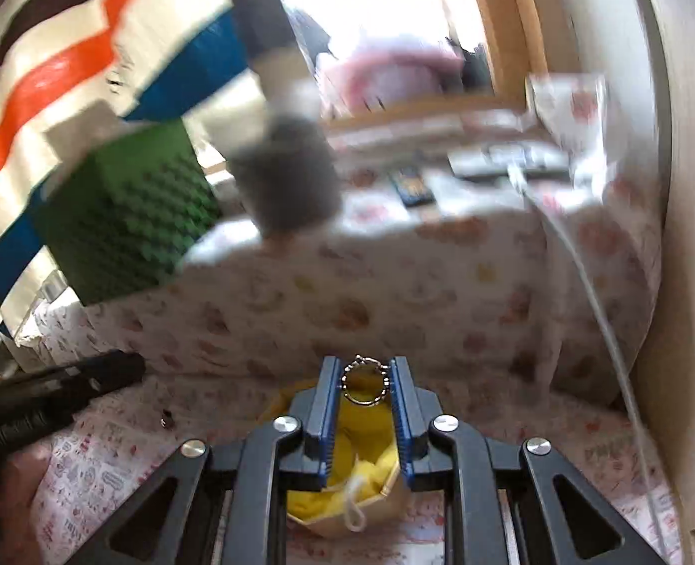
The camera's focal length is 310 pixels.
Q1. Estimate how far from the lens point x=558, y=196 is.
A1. About 166 millimeters.

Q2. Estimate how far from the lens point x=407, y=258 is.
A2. About 196 millimeters.

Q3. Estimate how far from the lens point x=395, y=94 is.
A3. About 307 millimeters.

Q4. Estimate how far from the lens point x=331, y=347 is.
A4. About 266 millimeters.

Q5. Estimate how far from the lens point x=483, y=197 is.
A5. About 184 millimeters.

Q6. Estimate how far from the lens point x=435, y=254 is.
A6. About 192 millimeters.

